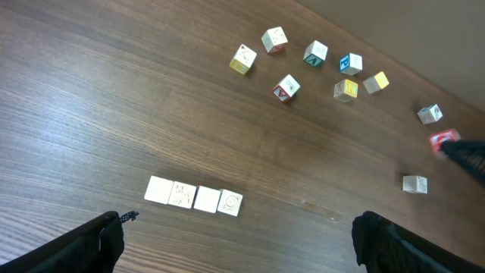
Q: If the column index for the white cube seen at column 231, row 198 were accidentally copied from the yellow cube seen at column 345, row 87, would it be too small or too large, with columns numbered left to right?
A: too large
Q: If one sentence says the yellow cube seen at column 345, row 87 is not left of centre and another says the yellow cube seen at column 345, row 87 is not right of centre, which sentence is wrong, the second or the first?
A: the second
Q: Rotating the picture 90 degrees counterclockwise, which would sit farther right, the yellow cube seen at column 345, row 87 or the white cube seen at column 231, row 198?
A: the white cube
